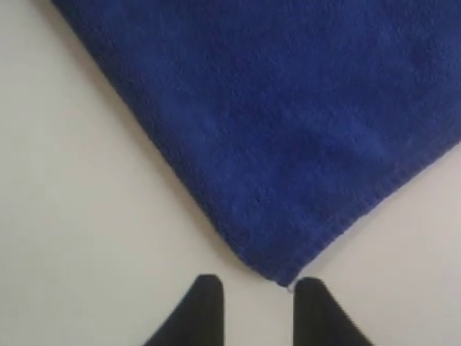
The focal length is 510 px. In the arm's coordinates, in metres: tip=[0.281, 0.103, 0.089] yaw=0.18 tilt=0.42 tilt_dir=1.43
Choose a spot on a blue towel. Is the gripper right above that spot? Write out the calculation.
Blue towel: pixel (295, 82)
Where the gripper would land: (224, 270)
Offset right in the picture ≈ 0.027 m
Offset up in the picture ≈ 0.075 m
Picture right, in the arm's axes = (cos(yaw), sin(yaw)) = (cos(0.18), sin(0.18)) = (0.984, 0.179)
Picture up, in the arm's axes = (-sin(yaw), cos(yaw)) = (-0.179, 0.984)
Move = offset right × picture right + offset up × picture up = 0.027 × (0.984, 0.179) + 0.075 × (-0.179, 0.984) = (0.013, 0.079) m
Goal = tip + move = (0.281, 0.103) + (0.013, 0.079) = (0.294, 0.182) m
Length of the move = √(0.013² + 0.079²) = 0.080 m
Lined up (within 0.02 m)? 0.080 ≥ 0.02, so no
